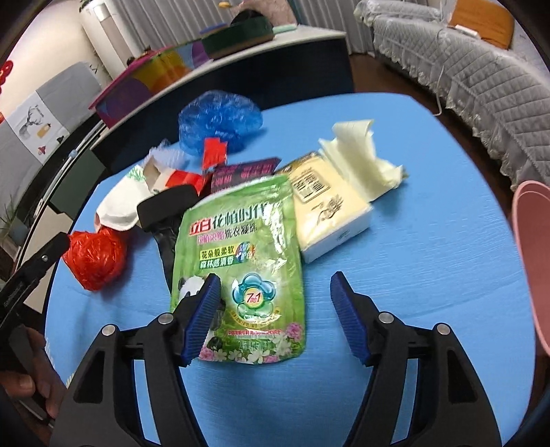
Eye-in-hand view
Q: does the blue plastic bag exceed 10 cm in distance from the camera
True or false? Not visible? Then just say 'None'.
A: true
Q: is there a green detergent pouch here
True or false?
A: true
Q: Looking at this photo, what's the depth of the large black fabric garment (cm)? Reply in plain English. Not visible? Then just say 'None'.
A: None
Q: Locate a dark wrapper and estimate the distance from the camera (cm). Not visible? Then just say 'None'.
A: (240, 171), 16.1 cm
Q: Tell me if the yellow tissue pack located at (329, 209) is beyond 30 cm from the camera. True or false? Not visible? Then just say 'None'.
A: false
